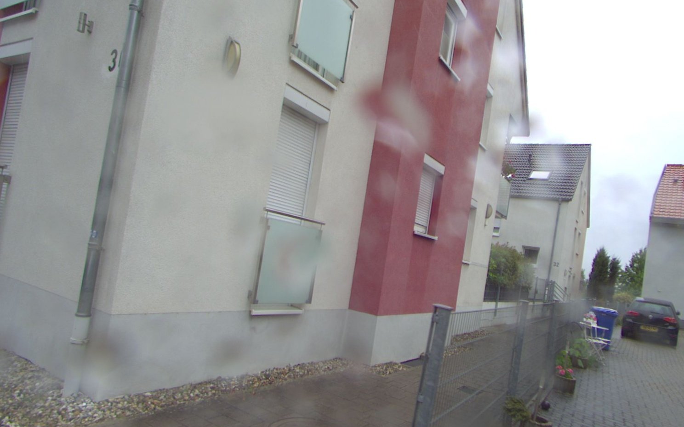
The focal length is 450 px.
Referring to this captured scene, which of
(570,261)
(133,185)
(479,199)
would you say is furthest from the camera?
(570,261)

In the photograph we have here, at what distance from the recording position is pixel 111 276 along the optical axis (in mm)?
3930

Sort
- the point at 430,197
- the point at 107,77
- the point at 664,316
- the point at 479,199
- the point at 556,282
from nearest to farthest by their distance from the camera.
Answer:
the point at 107,77 < the point at 430,197 < the point at 479,199 < the point at 664,316 < the point at 556,282

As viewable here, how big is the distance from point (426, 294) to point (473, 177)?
2826 millimetres

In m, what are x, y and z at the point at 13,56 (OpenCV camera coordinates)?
(-3.86, -1.77, 5.72)

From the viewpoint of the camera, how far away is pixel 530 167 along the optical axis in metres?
27.0

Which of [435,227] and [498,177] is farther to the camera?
[498,177]

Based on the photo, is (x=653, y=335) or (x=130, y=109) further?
(x=653, y=335)

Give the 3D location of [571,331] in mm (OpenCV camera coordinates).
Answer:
(4461, 2210, 8443)

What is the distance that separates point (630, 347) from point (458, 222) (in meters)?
9.04

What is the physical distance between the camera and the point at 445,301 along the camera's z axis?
28.3ft

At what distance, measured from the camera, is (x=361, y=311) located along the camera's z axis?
6.67 meters

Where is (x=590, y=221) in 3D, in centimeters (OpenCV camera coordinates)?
(1750, 51, 3093)

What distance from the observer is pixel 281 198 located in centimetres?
563

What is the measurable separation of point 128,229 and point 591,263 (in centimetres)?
3578

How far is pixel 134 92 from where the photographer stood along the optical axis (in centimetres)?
409

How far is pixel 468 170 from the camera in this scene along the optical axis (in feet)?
29.5

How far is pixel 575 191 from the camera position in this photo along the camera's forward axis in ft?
77.4

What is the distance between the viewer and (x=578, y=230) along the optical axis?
27106mm

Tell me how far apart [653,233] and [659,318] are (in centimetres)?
1212

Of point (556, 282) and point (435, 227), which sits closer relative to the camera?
point (435, 227)

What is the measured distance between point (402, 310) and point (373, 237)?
4.24ft

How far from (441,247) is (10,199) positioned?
247 inches
